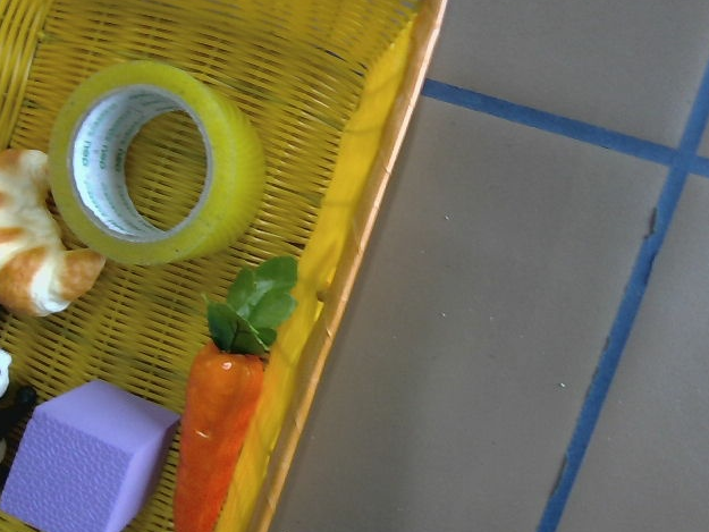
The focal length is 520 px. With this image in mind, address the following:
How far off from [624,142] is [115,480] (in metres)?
0.34

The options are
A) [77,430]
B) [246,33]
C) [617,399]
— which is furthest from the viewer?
[246,33]

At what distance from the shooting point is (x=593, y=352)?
1.000 feet

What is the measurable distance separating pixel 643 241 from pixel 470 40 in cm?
15.3

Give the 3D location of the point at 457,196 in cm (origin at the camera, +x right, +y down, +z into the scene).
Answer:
(6.1, -4.1, 31.2)

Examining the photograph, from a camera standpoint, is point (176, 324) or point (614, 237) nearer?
point (614, 237)

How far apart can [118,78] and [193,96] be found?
43mm

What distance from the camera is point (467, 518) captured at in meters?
0.32

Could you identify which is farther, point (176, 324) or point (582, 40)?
point (176, 324)

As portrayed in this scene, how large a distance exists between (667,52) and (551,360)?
0.610 feet

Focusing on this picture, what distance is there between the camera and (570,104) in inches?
11.87

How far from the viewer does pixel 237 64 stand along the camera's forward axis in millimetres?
326

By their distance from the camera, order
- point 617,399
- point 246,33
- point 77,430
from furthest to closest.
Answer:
point 246,33 > point 617,399 > point 77,430

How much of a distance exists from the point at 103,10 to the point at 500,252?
29.6cm

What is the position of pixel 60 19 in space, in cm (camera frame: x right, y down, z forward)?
(-19.4, -16.3, 34.5)

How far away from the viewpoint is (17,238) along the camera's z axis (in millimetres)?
310

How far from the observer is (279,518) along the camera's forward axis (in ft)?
1.10

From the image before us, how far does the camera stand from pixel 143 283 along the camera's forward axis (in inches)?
13.18

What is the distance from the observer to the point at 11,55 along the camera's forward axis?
1.118 feet

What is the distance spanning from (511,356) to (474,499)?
0.296 feet

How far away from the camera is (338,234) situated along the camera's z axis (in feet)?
0.90

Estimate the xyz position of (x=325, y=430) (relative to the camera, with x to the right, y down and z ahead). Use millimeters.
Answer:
(-19, 103, 330)
